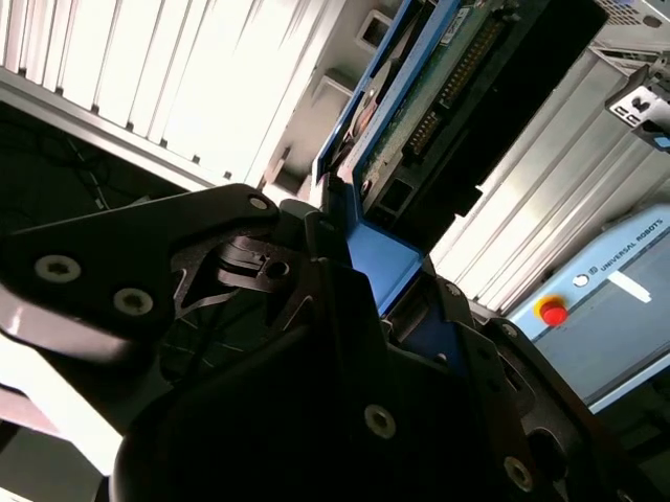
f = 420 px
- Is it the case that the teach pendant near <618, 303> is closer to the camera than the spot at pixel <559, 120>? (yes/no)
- No.
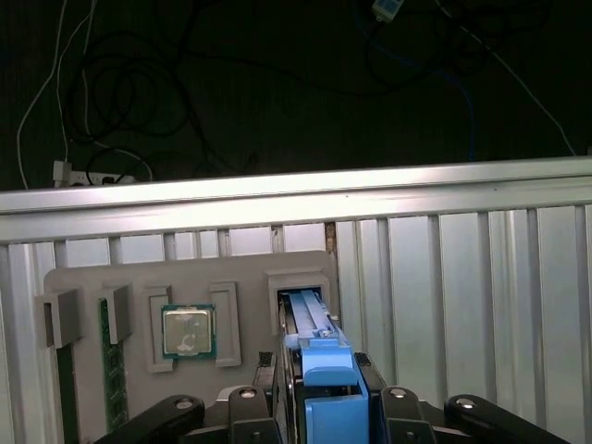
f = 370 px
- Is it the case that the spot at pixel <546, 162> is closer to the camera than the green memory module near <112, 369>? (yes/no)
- No.
